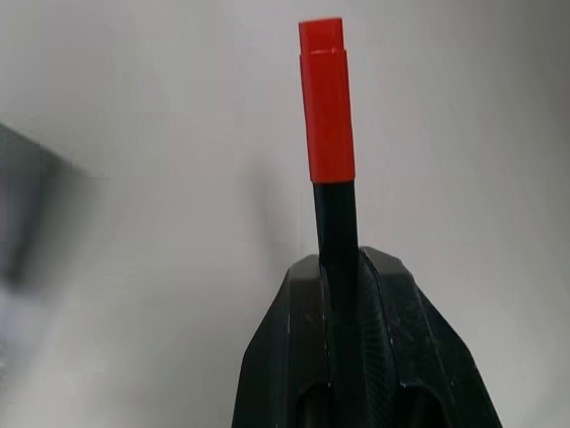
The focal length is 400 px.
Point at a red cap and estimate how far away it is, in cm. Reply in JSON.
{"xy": [323, 58], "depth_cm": 7.8}
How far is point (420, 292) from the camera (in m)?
0.075
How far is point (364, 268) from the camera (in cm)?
8.3
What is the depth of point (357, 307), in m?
0.079
